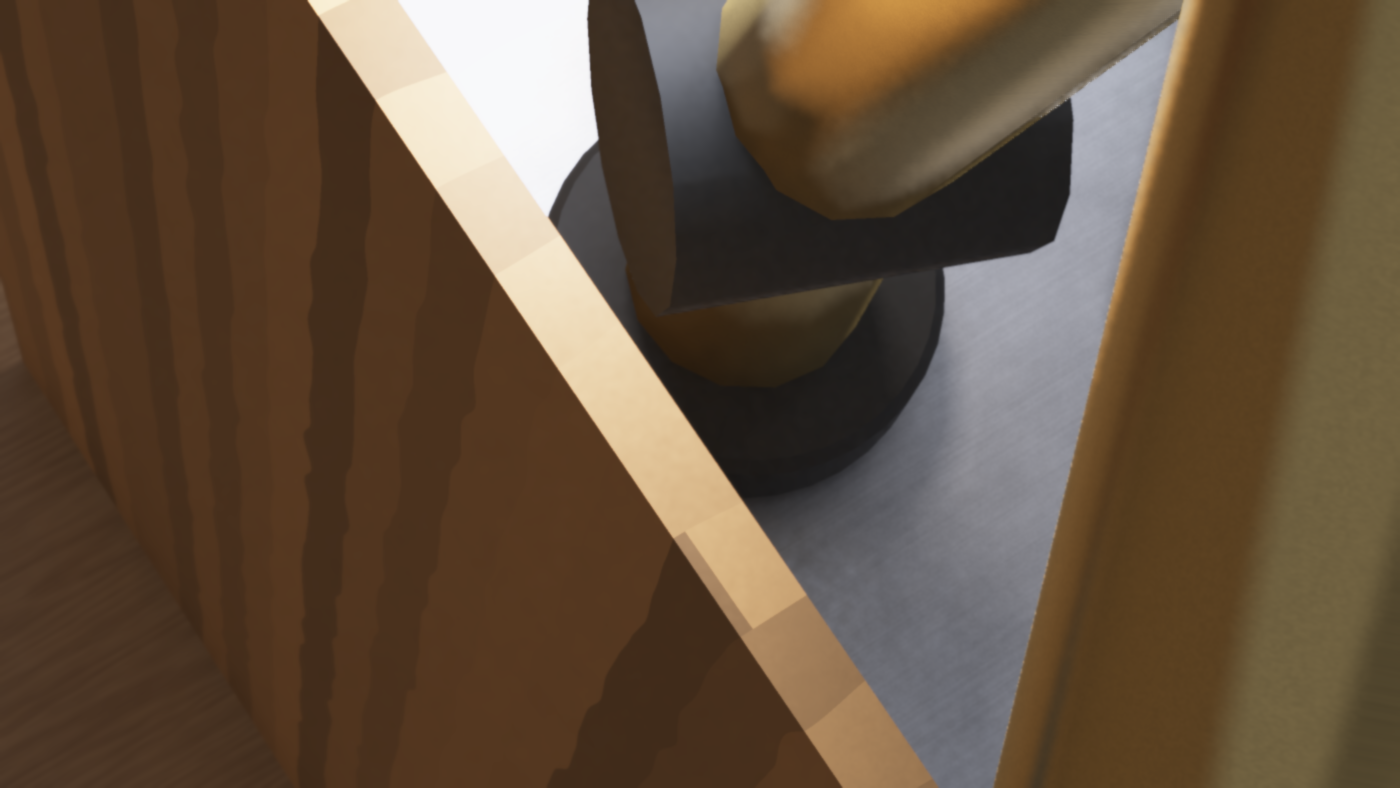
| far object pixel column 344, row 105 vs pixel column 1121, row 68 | pixel column 1121, row 68 |
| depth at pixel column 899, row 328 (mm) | 934 |
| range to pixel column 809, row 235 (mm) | 765 |
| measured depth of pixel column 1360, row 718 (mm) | 329 |
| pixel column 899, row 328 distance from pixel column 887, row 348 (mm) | 8 |
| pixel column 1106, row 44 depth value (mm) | 576 |
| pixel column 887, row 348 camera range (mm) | 932 |
